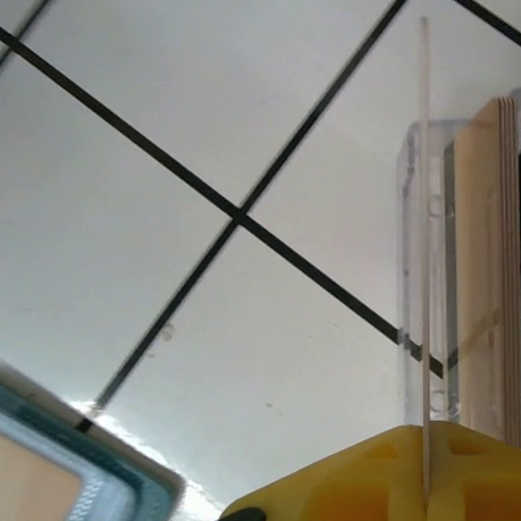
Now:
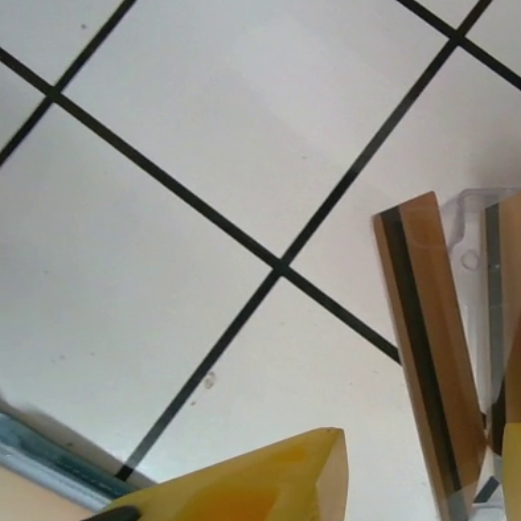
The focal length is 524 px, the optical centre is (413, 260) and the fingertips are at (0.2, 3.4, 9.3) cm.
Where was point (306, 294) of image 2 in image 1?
[265, 243]
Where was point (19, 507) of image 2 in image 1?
out of view
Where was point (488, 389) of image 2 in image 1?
[444, 345]
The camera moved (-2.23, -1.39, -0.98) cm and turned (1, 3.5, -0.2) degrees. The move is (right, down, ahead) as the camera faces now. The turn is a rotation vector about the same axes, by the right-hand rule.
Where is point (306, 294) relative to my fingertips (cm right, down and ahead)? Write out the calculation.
In image 1: (265, 243)
Lens distortion: small
Corrected for the turn = (265, 243) rotated by (-1, -3.5, 0.2) degrees = (230, 251)
Disparity in x = 230 - 306 = -76 px
Pixels from centre = 230 - 413 = -183 px
Depth = (focal length * move right - pixels from centre * move ahead) / disparity = (524 * (-2.23) - (-183) * (-0.98)) / (-76) = (-1168.52 - 179.34) / (-76) = -1347.86 / (-76) = 17.7 cm
Right of the camera = (x - centre x) * depth / focal length = (306 - 413) * 17.7 / 524 = -3.6 cm
Down from the camera = (y - centre y) * depth / focal length = (294 - 260) * 17.7 / 524 = 1.1 cm
From the fingertips = (right, down, depth) - fingertips = (-3.6, 1.1, 17.7) - (0.2, 3.4, 9.3) = (-3.8, -2.3, 8.4) cm
Is that point where the fingertips would close? no
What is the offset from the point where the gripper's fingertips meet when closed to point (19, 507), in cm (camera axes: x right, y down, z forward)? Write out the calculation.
In image 1: out of view, so can't triangulate
Depth by eye: about 15.9 cm
Right of the camera: about -12.1 cm
Down from the camera: about 7.6 cm
From the fingertips = (right, down, depth) - fingertips = (-12.1, 7.6, 15.9) - (0.2, 3.4, 9.3) = (-12.3, 4.2, 6.6) cm
Is that point where the fingertips would close? no
